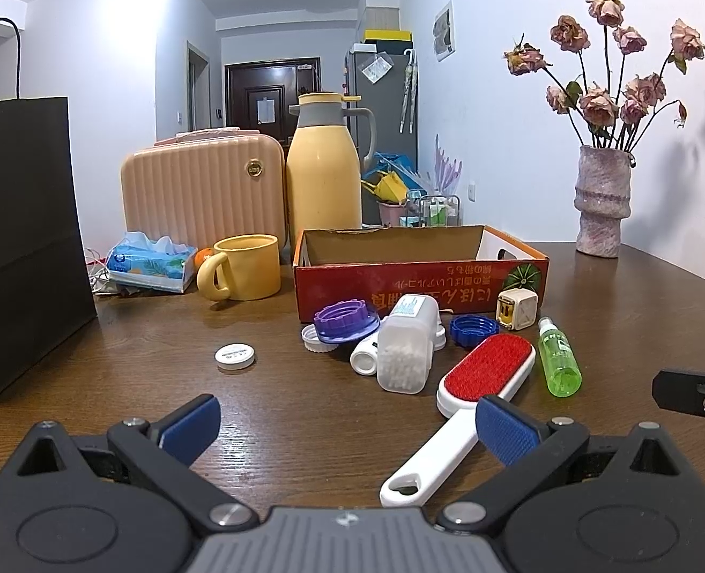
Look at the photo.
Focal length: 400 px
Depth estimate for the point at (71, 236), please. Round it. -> It's roughly 45 centimetres from the lens.
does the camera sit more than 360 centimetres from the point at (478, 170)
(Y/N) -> N.
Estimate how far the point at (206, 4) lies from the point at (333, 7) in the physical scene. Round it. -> About 145 centimetres, straight-line.
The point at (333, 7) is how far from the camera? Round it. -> Looks like 383 centimetres.
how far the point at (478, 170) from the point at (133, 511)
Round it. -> Close to 215 centimetres.
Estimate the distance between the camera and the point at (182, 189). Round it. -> It's 65 centimetres away.
